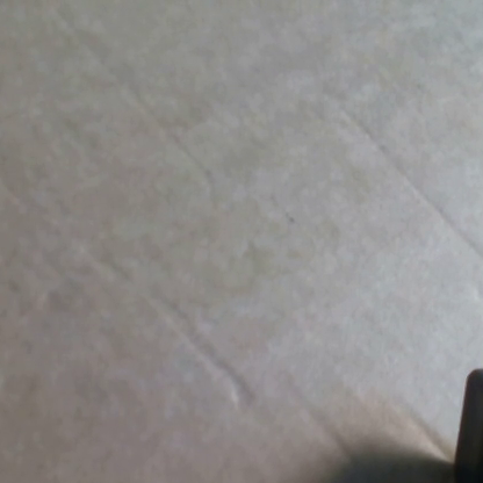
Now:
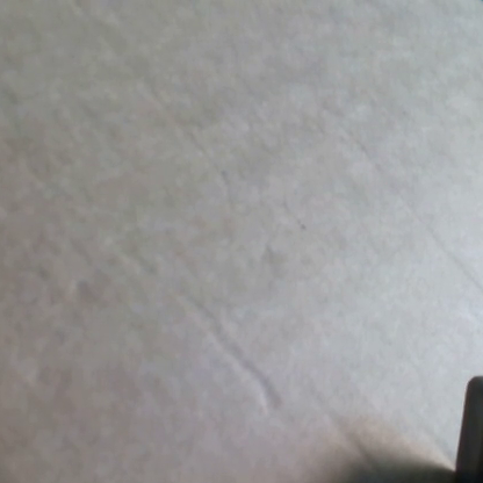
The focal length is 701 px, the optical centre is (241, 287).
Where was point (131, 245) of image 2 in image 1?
[105, 252]
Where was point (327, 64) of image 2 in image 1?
[331, 44]
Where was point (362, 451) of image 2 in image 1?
[341, 443]
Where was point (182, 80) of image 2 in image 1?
[168, 80]
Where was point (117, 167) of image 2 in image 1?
[95, 176]
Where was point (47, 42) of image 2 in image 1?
[29, 59]
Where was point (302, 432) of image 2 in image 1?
[276, 428]
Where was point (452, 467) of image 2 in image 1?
[444, 457]
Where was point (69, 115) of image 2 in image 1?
[48, 129]
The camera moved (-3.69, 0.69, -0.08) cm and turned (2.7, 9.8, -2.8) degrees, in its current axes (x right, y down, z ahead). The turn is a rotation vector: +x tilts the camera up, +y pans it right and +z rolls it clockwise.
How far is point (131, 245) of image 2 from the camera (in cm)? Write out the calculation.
In image 1: (105, 252)
Lens distortion: small
Corrected for the turn = (105, 252) rotated by (-2.7, -9.8, 2.8) degrees = (-23, 274)
Disparity in x = -23 - 131 = -154 px
Pixels from centre = -23 - 241 = -264 px
Depth = (focal length * move right - pixels from centre * move ahead) / disparity = (701 * (-3.69) - (-264) * (-0.08)) / (-154) = (-2586.69 - 21.12) / (-154) = -2607.81 / (-154) = 16.9 cm
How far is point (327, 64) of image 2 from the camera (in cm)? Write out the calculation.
In image 1: (331, 44)
Lens distortion: small
Corrected for the turn = (331, 44) rotated by (-2.7, -9.8, 2.8) degrees = (221, 84)
Disparity in x = 221 - 327 = -106 px
Pixels from centre = 221 - 241 = -20 px
Depth = (focal length * move right - pixels from centre * move ahead) / disparity = (701 * (-3.69) - (-20) * (-0.08)) / (-106) = (-2586.69 - 1.6) / (-106) = -2588.29 / (-106) = 24.4 cm
